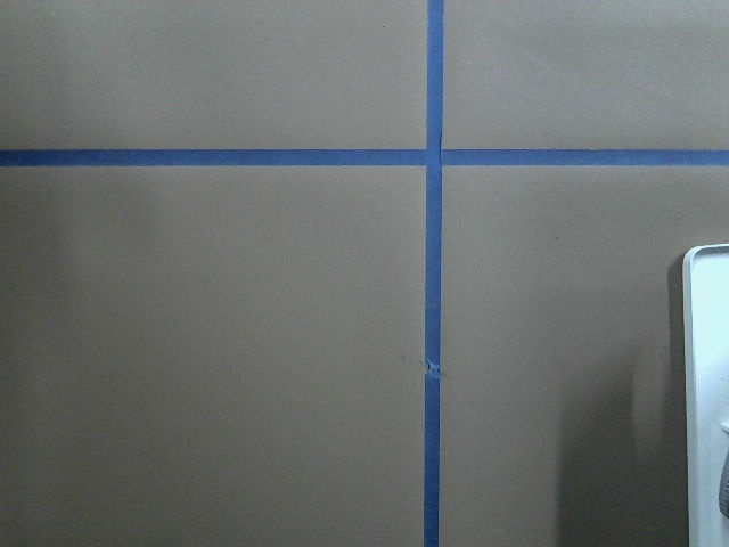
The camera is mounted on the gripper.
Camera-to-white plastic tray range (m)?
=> Somewhere near 0.338 meters.
